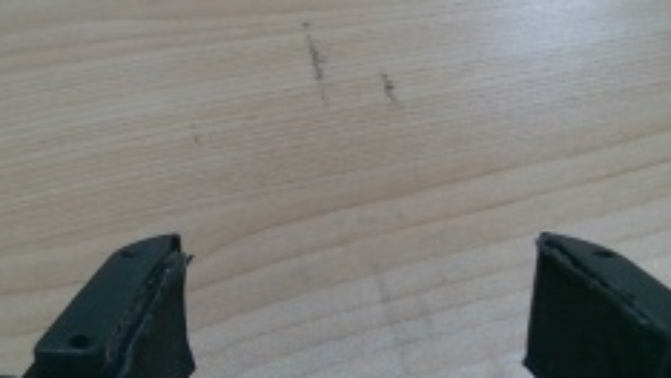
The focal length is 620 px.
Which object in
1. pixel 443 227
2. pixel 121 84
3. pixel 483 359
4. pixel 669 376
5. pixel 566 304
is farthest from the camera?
pixel 121 84

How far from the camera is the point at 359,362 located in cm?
15.0

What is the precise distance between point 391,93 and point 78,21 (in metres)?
0.12

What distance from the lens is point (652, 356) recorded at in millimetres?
74

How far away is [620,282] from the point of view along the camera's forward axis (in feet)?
0.28

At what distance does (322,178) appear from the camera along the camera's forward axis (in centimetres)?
18.4

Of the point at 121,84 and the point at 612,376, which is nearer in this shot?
the point at 612,376

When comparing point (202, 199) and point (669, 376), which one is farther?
point (202, 199)

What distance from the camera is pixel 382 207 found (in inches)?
7.01

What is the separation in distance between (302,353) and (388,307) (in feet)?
0.08

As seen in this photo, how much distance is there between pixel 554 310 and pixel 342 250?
79 mm

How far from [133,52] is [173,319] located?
6.00 inches

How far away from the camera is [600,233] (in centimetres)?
17.2

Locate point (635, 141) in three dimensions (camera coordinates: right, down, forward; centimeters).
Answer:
(8.8, -1.4, 19.1)

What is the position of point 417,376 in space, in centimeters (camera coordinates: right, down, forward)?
(1.9, 4.5, 14.8)

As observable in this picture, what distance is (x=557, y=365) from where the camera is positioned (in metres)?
0.10

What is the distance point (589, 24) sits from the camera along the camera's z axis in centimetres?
22.2

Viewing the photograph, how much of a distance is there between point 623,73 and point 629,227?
60 millimetres

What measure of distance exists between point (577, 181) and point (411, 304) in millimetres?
63

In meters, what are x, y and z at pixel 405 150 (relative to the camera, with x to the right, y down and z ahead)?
(0.021, -0.011, 0.190)

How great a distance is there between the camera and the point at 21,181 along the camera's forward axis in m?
0.19

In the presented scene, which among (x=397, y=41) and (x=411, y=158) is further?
(x=397, y=41)

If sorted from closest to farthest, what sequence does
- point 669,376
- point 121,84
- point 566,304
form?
point 669,376 < point 566,304 < point 121,84
